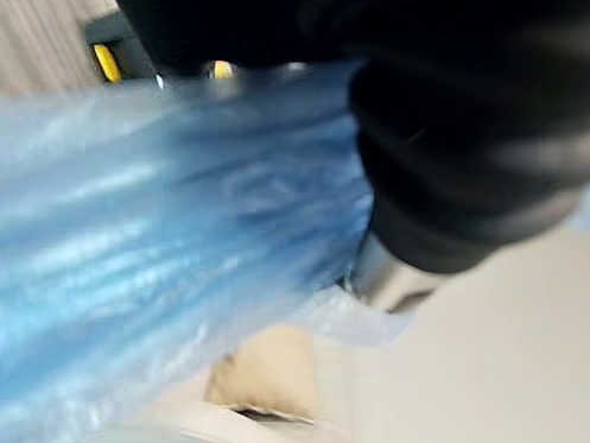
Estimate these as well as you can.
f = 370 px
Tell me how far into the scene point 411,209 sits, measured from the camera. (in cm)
Estimated at 7.3 centimetres.

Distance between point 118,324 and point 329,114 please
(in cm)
That's roughly 8.6 centimetres.

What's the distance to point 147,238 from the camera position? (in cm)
It's 10.8 centimetres away.

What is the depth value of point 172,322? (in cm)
Depth: 11.4 centimetres.

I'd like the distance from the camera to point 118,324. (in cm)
11.2 centimetres from the camera.

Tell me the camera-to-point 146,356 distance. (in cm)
About 11.5 centimetres.

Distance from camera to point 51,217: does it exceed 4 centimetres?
Yes.

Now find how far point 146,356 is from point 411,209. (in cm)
Around 9.2 centimetres, point to point.

